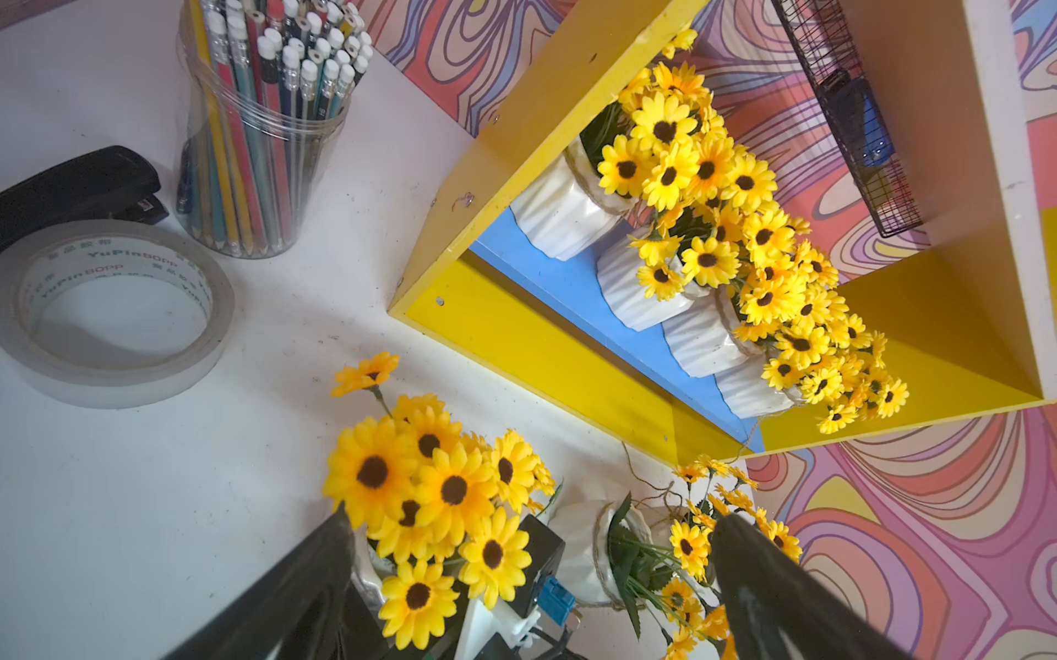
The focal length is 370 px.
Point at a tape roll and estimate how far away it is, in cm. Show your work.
Position in the image: (123, 384)
Endpoints: (117, 220), (117, 408)
Size in pixels = 408 - 220 = 188 px
True size ≈ 10.6 cm
Distance = focal length · true size / size in pixels = 370 · 10.6 / 188 = 20.9 cm
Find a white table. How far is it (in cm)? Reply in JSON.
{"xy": [143, 487], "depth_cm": 22.3}
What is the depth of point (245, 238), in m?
0.283
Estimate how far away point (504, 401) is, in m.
0.427
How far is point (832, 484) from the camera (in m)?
0.735
